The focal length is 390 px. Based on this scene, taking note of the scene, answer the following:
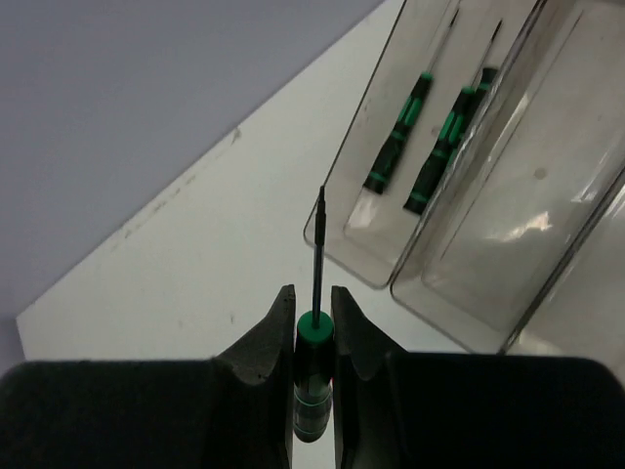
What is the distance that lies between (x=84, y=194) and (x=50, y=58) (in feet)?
0.657

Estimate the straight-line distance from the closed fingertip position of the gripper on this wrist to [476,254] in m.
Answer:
0.184

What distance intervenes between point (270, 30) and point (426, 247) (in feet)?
0.704

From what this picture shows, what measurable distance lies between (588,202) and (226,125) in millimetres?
330

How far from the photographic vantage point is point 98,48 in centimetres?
26.0

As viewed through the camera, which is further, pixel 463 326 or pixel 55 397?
pixel 463 326

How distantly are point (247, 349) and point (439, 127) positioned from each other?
26.1cm

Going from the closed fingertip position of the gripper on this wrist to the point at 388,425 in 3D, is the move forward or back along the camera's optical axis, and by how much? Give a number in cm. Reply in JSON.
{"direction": "back", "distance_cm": 10.4}

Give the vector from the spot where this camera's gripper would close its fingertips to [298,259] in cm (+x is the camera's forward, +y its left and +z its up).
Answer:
(22.7, 1.7, 0.2)

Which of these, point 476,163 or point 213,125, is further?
point 213,125

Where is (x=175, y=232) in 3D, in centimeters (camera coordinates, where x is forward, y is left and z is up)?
(47.2, 17.5, 0.6)

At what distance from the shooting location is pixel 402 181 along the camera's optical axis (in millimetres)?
316

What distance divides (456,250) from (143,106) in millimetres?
288

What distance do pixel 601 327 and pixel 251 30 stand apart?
1.078ft

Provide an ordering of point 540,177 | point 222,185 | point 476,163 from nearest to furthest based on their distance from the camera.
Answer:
point 540,177
point 476,163
point 222,185

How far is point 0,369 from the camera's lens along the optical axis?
704 mm

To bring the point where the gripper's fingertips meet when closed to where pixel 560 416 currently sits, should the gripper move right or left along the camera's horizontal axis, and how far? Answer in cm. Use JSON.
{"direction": "right", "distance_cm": 2.2}

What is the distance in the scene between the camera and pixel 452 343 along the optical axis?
30.0 cm

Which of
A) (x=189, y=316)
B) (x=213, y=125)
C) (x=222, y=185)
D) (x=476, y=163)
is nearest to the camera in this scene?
(x=476, y=163)

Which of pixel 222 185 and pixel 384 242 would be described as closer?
pixel 384 242

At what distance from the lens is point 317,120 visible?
35.9cm

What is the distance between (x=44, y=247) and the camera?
0.501 metres

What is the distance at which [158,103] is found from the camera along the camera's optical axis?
1.097 feet

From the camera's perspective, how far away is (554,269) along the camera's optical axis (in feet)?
0.854

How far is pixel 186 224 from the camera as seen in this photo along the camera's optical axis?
18.13 inches

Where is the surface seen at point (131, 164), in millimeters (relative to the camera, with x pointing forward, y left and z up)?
(405, 197, 77)

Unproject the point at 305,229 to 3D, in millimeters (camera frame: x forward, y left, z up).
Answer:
(367, 12, 8)
